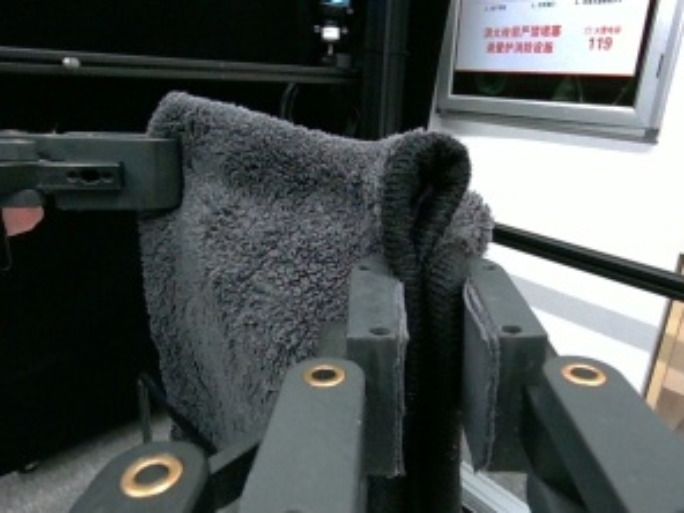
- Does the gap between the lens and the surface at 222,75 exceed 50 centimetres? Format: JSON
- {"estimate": true}
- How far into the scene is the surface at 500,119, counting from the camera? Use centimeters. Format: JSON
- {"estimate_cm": 135.5}
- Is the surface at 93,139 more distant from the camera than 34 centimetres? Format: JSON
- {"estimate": false}
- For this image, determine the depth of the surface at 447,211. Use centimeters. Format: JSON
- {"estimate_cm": 10.6}
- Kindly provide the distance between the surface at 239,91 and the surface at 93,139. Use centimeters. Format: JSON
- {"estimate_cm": 109.2}
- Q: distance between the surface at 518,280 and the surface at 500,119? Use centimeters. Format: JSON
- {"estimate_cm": 46.0}
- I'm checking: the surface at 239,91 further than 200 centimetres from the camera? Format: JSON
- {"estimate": false}
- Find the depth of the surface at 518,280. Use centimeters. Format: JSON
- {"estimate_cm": 142.3}
